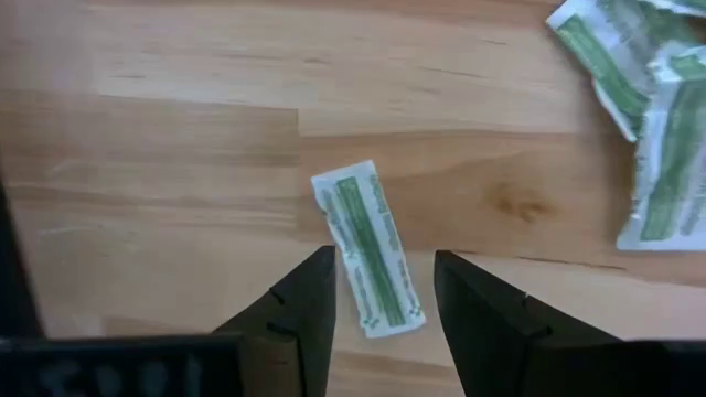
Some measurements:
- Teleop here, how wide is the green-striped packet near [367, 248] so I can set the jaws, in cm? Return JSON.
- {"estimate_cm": 2.1}
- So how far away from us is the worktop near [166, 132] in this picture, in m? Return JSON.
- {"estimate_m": 0.114}
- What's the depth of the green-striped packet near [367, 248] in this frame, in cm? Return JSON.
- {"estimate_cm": 11.7}
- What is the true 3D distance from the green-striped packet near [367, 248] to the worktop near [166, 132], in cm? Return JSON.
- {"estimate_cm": 7.5}
